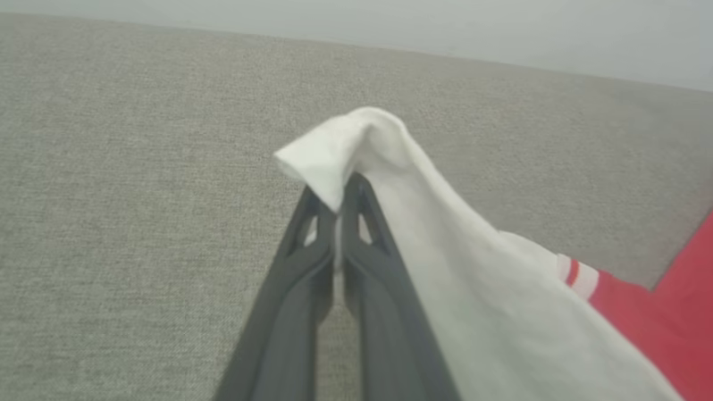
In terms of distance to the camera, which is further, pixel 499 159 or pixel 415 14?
pixel 415 14

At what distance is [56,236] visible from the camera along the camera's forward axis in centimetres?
18.6

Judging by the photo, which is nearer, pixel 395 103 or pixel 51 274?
pixel 51 274

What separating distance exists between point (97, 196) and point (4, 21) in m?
0.250

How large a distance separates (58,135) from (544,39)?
0.625 meters

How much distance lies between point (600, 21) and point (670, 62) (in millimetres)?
172

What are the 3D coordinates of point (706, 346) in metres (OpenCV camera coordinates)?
(0.167, 0.070, 0.211)

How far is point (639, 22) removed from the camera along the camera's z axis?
629 millimetres

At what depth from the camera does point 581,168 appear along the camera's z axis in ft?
0.981

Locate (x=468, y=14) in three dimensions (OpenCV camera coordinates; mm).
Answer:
(153, -256, 579)

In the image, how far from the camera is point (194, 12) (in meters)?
0.521

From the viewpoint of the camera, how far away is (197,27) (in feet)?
1.749

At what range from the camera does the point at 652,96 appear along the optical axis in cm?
44.5

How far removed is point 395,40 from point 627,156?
35.9 cm

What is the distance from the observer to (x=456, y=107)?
1.084 feet

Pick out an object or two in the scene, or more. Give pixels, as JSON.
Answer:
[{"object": "white sleeve", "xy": [356, 143]}]

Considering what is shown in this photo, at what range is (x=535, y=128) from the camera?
32.9 cm

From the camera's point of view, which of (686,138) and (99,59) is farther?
(686,138)
